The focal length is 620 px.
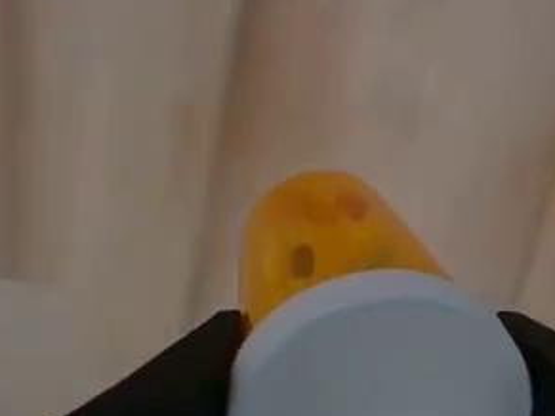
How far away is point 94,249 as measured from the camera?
246mm

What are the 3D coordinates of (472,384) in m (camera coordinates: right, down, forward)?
(0.027, 0.025, 0.083)

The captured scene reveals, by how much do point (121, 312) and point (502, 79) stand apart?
0.18m

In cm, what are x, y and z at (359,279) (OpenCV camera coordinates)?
(1.1, 1.0, 8.2)

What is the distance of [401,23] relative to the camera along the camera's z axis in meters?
0.23

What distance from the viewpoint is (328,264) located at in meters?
0.10

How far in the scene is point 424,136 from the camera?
0.24 metres

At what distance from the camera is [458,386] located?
0.08 m

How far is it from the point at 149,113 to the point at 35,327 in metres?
0.10

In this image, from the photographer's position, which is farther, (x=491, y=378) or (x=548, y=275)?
(x=548, y=275)

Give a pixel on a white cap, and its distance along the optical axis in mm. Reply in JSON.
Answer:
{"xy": [378, 395], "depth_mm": 84}

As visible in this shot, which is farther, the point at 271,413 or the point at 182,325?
the point at 182,325

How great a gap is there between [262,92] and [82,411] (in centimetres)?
17.9

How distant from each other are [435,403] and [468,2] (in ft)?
0.61

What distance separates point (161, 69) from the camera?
231mm

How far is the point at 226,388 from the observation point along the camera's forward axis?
0.09m

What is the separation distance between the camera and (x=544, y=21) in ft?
0.77

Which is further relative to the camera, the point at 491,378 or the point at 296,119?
the point at 296,119
